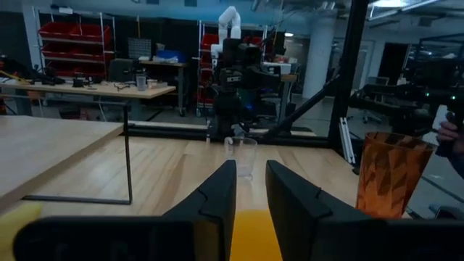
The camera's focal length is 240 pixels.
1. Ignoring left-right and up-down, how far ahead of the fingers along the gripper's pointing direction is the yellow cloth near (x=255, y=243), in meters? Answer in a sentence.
For the fingertips to be even with the yellow cloth near (x=255, y=243), the arm must advance 0.099 meters.
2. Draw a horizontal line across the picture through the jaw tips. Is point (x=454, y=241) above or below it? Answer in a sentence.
In the picture, point (x=454, y=241) is below the jaw tips.
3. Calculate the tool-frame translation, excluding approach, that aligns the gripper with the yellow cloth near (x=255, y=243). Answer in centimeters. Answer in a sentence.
The in-plane displacement from the gripper axis to the yellow cloth near (x=255, y=243) amounts to 1.3 centimeters to the right and 14.2 centimeters down.
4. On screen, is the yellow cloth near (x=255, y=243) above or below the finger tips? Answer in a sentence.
The yellow cloth near (x=255, y=243) appears below the finger tips in the image.
